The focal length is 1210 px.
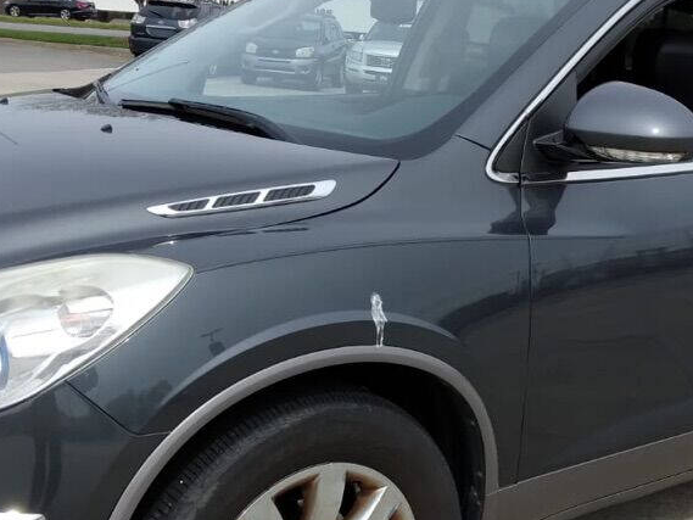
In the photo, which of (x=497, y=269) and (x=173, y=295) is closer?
(x=173, y=295)

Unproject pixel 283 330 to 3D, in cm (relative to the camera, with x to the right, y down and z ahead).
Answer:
(-12, 13, 223)

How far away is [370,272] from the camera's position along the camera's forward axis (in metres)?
2.40

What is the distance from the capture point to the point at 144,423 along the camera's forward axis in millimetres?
2073

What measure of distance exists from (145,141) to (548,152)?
0.91m

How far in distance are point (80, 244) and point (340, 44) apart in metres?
1.42

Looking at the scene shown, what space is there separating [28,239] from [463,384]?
0.94 m

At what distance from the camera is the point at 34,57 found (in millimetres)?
27636

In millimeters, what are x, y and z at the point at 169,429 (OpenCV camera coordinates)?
(-305, 293, 2098)

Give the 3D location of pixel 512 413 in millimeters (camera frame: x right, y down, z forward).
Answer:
(372, 344, 2685)

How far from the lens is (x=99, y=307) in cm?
212

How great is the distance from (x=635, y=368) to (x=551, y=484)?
1.15 ft

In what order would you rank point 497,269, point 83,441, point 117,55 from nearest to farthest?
point 83,441 → point 497,269 → point 117,55

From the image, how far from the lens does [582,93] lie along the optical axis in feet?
9.49

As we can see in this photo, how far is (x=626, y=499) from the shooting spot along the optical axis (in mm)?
3148

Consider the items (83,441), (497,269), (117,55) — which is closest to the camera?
(83,441)

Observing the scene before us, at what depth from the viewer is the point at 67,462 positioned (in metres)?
2.03

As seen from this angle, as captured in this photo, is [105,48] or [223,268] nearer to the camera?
[223,268]

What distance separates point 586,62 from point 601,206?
351 mm

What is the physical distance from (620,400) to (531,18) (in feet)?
3.19

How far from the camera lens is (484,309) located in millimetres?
2569

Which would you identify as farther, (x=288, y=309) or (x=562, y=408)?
(x=562, y=408)

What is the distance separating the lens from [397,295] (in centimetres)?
243
